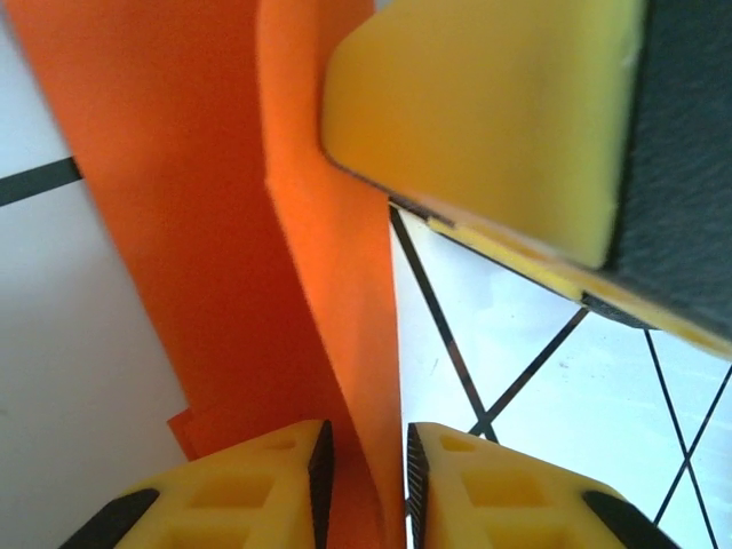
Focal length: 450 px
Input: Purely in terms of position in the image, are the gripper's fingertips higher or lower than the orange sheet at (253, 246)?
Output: In the image, the gripper's fingertips appear lower than the orange sheet at (253, 246).
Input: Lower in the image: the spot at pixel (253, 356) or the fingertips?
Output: The fingertips are lower in the image.
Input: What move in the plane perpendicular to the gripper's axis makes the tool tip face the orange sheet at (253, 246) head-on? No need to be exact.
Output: Move the gripper 0.02 m to the left and 0.04 m up.
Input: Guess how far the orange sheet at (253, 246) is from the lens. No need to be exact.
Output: Somewhere near 0.09 m.
